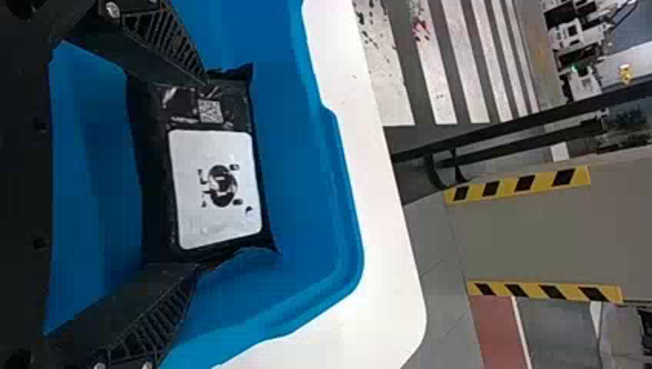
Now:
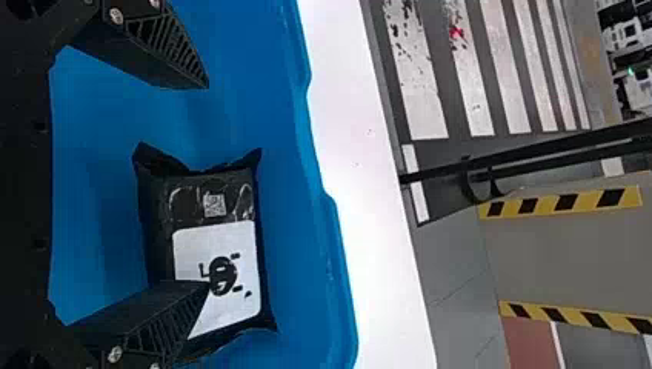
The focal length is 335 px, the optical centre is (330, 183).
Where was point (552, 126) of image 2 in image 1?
[508, 117]
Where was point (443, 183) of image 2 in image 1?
[412, 169]
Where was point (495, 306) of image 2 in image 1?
[463, 288]
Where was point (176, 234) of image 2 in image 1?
[171, 133]
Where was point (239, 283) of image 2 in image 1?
[239, 197]
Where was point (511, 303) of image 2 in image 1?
[477, 283]
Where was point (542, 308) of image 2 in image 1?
[505, 285]
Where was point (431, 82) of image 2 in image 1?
[397, 70]
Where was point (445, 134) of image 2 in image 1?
[411, 121]
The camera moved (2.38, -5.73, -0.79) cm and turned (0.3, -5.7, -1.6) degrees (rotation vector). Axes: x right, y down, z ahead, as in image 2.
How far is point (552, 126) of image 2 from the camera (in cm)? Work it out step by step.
Same point in image 1: (508, 117)
Lens distortion: small
With the camera's turn undone = (508, 117) rotated by (-0.3, 5.7, 1.6) degrees = (555, 121)
Parallax in y = 121 - 126 = -5 px, too small to triangulate
Depth ≈ 374.3 cm
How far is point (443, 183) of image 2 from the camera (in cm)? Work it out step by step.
Same point in image 1: (412, 169)
Lens distortion: small
With the camera's turn undone = (412, 169) rotated by (-0.3, 5.7, 1.6) degrees = (449, 173)
Parallax in y = 173 - 183 = -10 px
Pixels from centre = 173 - 183 = -10 px
Depth = (focal length · move down - pixels from centre · move ahead) / parallax = (335 · (-5.73) - (-10) · (-0.79)) / (-10) = (-1919.55 - 7.9) / (-10) = -1927.45 / (-10) = 192.7 cm
